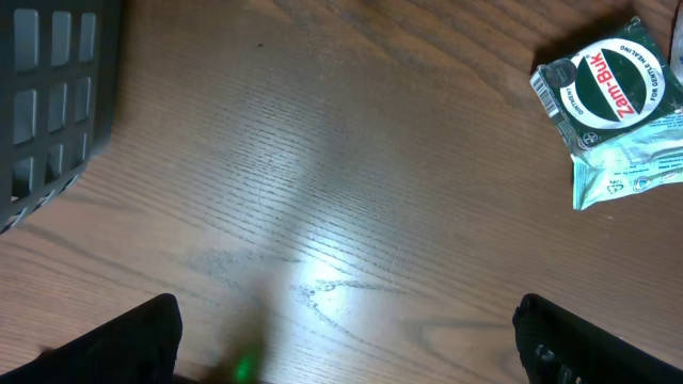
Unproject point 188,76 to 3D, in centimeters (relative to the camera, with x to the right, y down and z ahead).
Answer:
(-11.3, -8.5, 25.1)

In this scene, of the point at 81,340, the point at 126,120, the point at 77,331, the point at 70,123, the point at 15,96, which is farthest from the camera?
the point at 77,331

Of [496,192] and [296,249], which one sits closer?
[496,192]

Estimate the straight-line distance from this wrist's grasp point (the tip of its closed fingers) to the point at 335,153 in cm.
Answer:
18.6

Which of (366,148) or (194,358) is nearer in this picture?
(366,148)

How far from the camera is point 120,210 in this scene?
0.295 metres

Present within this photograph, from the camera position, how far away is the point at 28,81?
16.1 cm

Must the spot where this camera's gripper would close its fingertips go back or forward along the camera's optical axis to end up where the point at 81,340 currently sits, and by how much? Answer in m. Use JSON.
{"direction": "back", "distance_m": 0.028}

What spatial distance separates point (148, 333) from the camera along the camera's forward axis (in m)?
0.081

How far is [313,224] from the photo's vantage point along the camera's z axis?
29.4 cm

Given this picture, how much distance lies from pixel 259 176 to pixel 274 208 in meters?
0.030

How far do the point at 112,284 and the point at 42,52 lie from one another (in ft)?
0.770

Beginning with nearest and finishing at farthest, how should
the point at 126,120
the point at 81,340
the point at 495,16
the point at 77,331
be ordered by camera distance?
the point at 81,340 < the point at 495,16 < the point at 126,120 < the point at 77,331

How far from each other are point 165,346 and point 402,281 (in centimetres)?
25.0

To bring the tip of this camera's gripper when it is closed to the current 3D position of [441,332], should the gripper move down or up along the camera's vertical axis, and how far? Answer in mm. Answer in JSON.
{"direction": "down", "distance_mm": 102}

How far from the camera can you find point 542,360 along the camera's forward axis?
8.3 cm

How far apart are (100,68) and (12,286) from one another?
256mm

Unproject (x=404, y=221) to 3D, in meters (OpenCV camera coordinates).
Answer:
(0.051, 0.024, 0.291)

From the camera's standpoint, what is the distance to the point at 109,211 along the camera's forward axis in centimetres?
29.5

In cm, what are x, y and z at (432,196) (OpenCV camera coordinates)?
(7.2, 0.3, 28.1)

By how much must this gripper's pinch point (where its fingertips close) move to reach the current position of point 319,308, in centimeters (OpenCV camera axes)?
(-2.2, 7.6, 23.3)

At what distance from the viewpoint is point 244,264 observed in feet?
1.023

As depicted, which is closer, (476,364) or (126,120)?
(126,120)

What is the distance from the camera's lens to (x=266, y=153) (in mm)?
272

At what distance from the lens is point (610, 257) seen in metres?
0.298

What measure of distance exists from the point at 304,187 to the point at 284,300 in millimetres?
117

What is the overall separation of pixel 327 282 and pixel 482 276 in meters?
0.140
